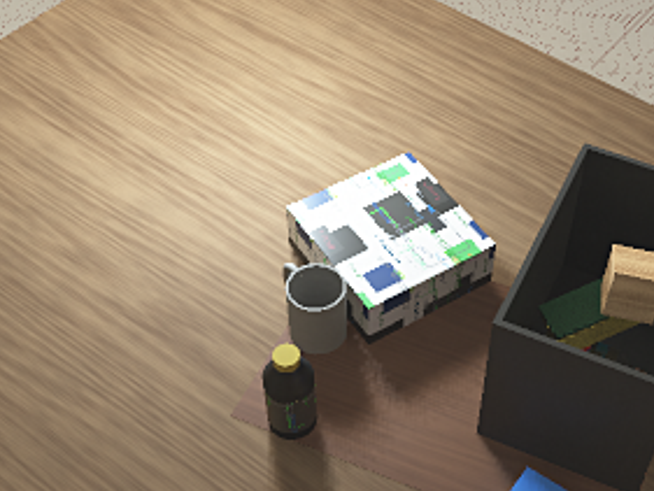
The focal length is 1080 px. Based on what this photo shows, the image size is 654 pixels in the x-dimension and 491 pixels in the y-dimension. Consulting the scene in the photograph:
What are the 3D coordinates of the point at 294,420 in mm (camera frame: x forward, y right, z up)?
(1237, -37, -200)

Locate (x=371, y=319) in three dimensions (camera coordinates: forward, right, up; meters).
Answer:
(1.318, 0.054, -0.091)

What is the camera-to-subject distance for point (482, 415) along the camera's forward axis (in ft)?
4.04

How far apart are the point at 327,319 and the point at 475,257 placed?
210 mm

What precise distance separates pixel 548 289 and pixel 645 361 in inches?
6.09

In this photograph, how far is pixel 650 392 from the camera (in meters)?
1.06

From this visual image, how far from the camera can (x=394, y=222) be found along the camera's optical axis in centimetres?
138.9

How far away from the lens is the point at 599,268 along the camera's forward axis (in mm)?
1399

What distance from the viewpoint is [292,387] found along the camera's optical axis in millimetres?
1197

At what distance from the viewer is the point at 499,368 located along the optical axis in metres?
1.15

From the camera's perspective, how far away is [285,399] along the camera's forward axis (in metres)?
1.20

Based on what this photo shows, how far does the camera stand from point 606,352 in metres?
1.26

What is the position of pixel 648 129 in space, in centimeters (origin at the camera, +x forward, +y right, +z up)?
(160.3, 48.8, 17.8)

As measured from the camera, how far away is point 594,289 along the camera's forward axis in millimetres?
1245

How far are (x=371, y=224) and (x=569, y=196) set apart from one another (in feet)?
0.88
